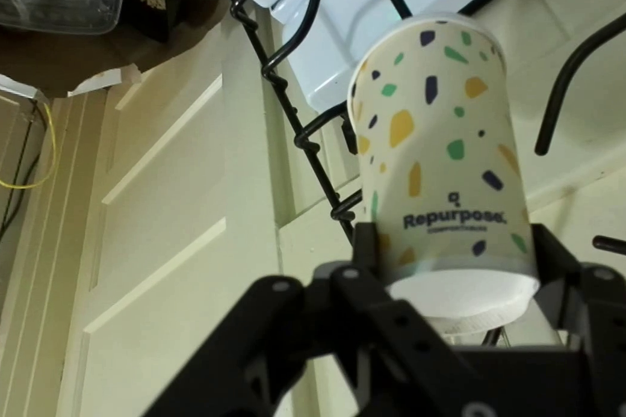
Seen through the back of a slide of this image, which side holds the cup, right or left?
left
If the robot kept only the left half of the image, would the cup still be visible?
no
